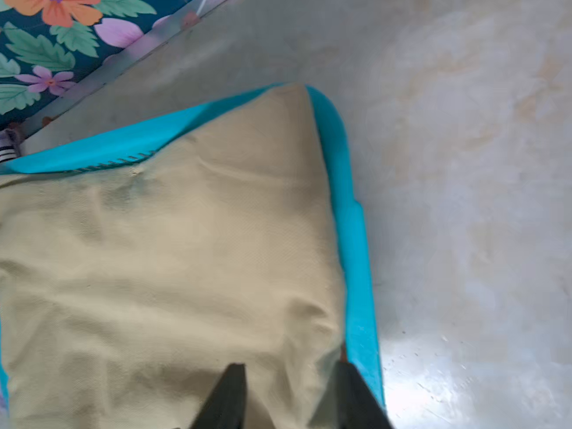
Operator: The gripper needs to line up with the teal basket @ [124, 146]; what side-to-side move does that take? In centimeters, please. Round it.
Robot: left: 10 centimeters
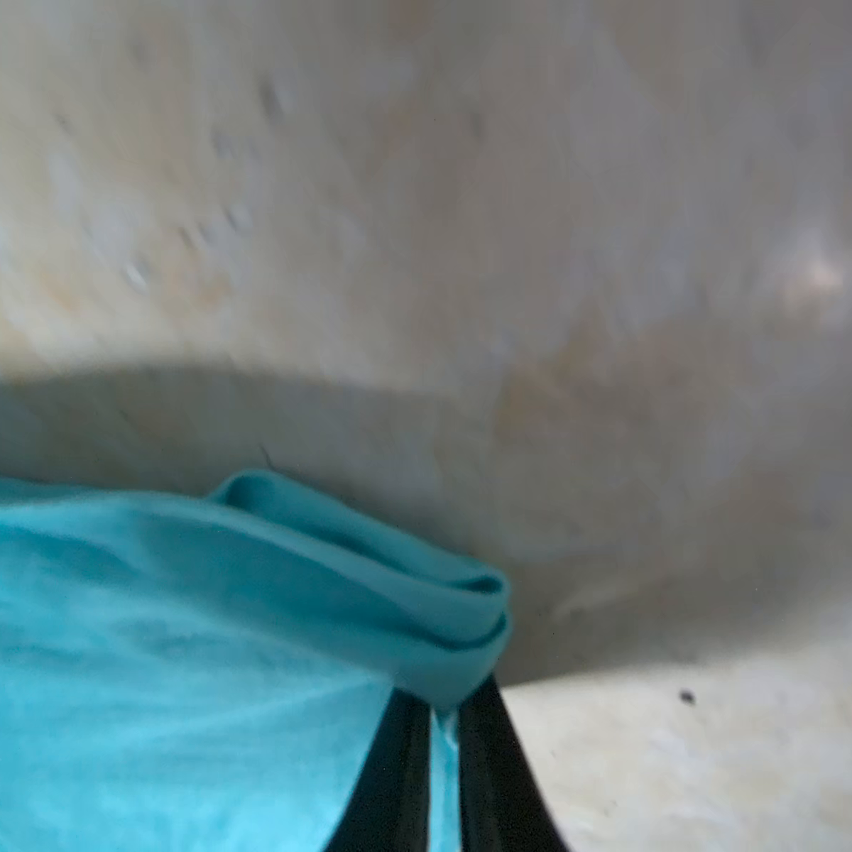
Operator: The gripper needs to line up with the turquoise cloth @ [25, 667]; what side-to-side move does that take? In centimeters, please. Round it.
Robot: left: 8 centimeters
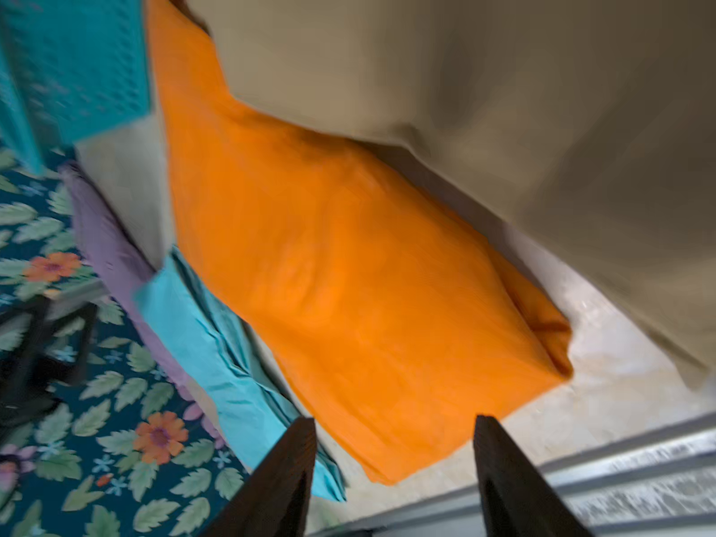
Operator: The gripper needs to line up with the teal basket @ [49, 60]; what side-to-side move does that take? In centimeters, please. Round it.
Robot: left: 25 centimeters
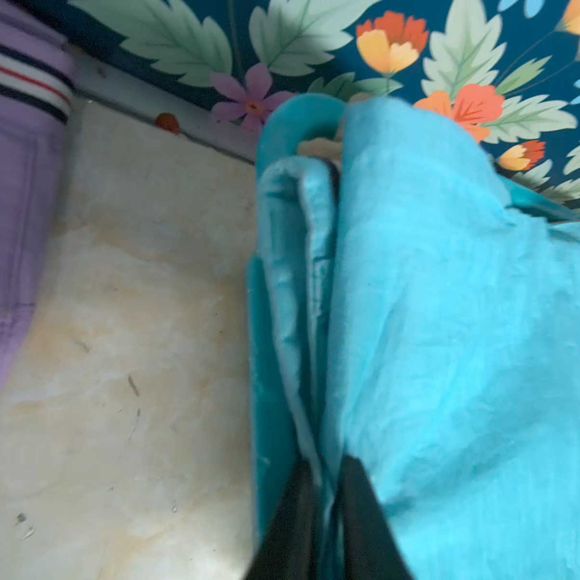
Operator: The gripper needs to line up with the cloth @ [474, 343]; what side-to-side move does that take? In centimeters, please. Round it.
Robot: right: 6 centimeters
